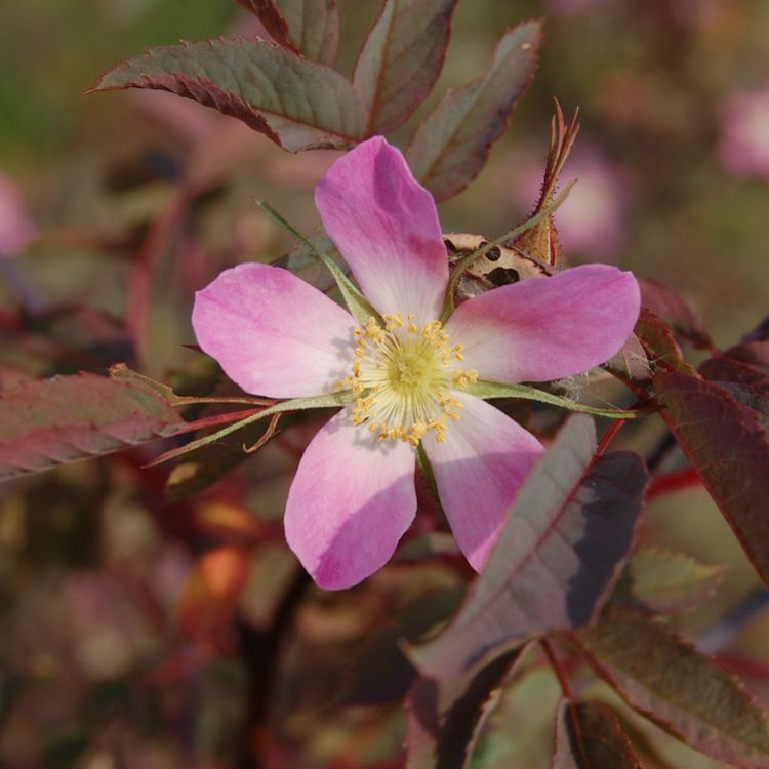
width across the rose petal at (547,324): 0.8 cm.
the blurred pink blossom at (584,203) width estimate: 3.4 cm.
farther of the green leaf at (252,89) and the blurred pink blossom at (584,203): The blurred pink blossom.
range to the rose petal at (547,324): 12.2 cm.
